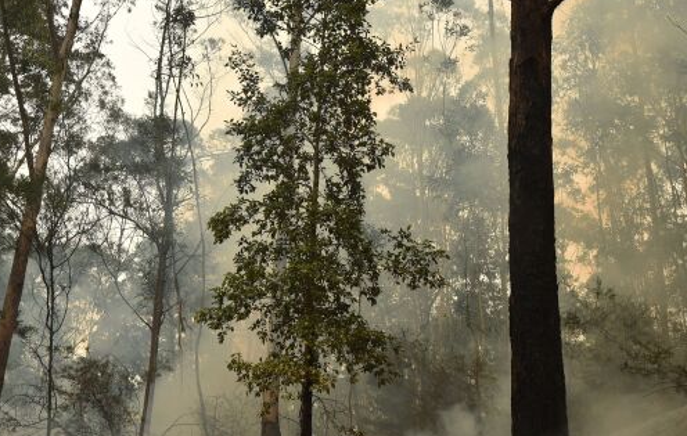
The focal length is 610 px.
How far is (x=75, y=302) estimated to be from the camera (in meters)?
49.7

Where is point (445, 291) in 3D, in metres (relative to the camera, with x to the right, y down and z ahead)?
(5.35, 3.87, 31.78)

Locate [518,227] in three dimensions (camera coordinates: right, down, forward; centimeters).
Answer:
(162, 10, 565)

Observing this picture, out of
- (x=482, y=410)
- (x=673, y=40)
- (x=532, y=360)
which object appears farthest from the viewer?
(x=673, y=40)

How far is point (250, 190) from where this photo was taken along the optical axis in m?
8.92

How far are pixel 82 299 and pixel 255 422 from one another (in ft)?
99.9

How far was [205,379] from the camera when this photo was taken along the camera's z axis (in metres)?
42.5

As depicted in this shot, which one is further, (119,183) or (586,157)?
(586,157)

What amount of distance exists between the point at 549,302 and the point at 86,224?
17.7 meters

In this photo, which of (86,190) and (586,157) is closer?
(86,190)

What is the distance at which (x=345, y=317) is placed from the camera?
7374 millimetres

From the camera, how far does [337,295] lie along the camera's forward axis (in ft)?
24.1

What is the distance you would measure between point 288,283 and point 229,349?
138ft

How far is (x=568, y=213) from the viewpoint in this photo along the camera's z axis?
3214 cm

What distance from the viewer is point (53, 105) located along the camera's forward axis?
14744mm

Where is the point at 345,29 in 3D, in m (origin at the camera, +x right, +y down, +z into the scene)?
(0.04, -2.49, 8.42)

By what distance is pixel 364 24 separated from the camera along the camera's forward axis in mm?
8704

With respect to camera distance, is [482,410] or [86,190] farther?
[86,190]

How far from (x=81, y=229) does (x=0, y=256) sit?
21117mm

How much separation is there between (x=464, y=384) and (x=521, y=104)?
12599mm

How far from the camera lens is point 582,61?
32.8 m

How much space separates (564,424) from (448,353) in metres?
15.6

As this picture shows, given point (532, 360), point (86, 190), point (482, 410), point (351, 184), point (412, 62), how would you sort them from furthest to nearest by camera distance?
point (412, 62)
point (86, 190)
point (482, 410)
point (351, 184)
point (532, 360)
